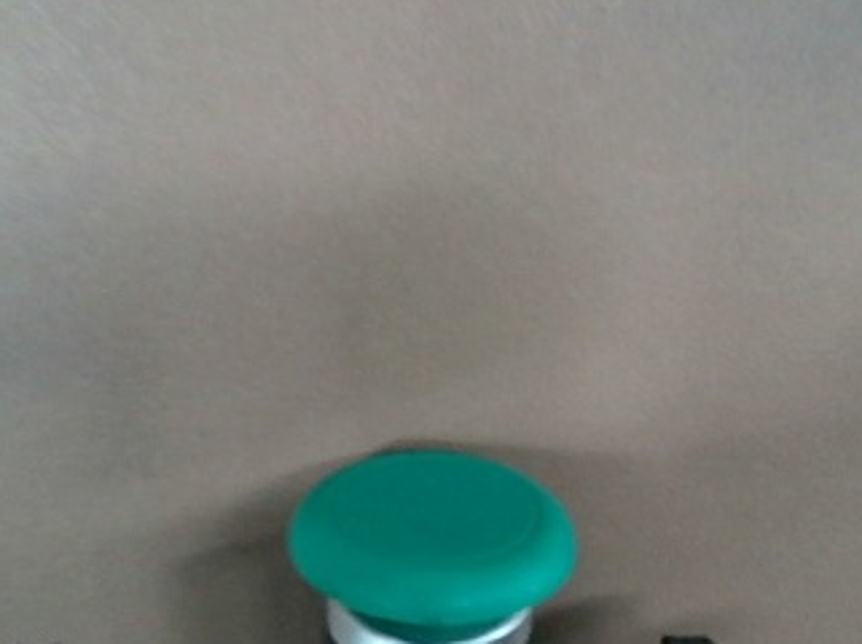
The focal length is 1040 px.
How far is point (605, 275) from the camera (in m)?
0.151
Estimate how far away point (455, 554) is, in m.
0.135
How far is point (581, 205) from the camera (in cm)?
14.9
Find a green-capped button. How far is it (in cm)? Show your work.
Position in the image: (428, 543)
Opposite edges: (291, 546), (576, 546)
Apparent span = 576 - 291 = 285 px
Real span ~ 3.8 cm
Distance = focal length * real span / apparent span = 1040 * 3.8 / 285 = 13.9 cm
